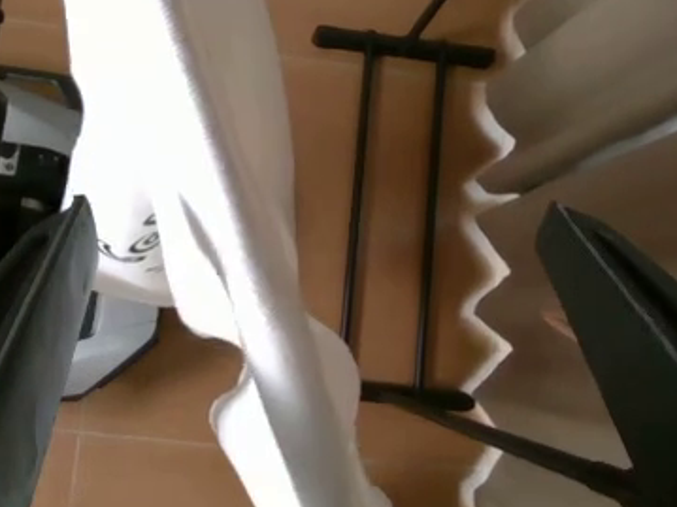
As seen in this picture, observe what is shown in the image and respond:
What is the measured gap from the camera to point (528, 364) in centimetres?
114.2

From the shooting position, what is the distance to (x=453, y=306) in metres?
1.307

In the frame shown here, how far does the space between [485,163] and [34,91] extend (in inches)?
35.84

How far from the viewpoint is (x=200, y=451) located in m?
1.191

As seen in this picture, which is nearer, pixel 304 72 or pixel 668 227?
pixel 668 227

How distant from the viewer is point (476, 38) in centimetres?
135.2

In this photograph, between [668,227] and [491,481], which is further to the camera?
[491,481]

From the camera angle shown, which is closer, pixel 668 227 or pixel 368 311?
pixel 668 227

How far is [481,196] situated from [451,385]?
15.83 inches

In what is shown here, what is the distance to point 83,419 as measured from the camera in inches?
45.50

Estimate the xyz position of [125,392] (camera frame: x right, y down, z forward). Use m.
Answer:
(-0.424, 0.277, 1.173)

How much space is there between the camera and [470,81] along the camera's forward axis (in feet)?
4.438

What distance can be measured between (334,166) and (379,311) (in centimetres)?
31.5

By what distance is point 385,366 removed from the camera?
126.7 centimetres

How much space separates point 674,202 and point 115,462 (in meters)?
1.047

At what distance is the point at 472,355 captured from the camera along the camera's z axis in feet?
4.280

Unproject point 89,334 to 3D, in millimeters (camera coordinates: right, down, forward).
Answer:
(-393, 128, 925)

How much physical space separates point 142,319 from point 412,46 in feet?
2.665

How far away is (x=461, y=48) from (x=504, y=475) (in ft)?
2.848

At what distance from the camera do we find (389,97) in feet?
4.306

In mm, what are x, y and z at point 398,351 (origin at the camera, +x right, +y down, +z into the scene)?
(120, 200, 1274)
